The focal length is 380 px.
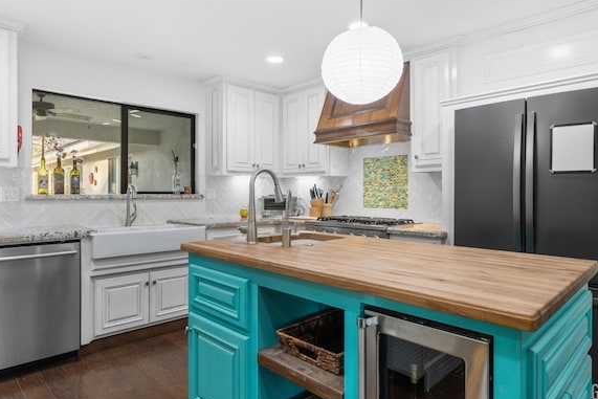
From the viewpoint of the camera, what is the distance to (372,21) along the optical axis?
2919 mm

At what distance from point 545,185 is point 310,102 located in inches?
107

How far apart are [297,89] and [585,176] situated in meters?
3.16

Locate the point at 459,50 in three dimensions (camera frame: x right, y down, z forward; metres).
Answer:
(1.38, -1.28, 3.23)

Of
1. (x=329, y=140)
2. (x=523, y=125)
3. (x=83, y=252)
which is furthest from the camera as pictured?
(x=329, y=140)

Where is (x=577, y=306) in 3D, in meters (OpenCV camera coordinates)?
(0.94, 0.36, 1.28)

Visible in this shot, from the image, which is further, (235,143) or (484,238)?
(235,143)

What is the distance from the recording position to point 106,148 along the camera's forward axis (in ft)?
12.6

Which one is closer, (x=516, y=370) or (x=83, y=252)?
(x=516, y=370)

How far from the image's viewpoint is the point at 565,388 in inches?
46.5

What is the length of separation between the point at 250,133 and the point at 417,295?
368 cm

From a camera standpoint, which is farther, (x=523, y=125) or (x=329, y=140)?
(x=329, y=140)

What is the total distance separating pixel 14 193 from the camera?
3171mm

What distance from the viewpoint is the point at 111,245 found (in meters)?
2.96

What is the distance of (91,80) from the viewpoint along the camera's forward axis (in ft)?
11.9

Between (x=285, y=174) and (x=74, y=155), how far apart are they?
7.50 ft

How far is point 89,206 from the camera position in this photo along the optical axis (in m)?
3.59

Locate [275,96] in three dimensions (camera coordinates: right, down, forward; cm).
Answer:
(-29, -130, 474)

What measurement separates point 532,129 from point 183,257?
292 centimetres

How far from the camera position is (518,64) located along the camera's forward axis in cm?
293

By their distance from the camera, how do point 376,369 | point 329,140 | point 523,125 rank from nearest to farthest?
point 376,369
point 523,125
point 329,140

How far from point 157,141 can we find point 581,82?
3841 millimetres

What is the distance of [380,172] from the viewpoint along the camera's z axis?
13.6ft
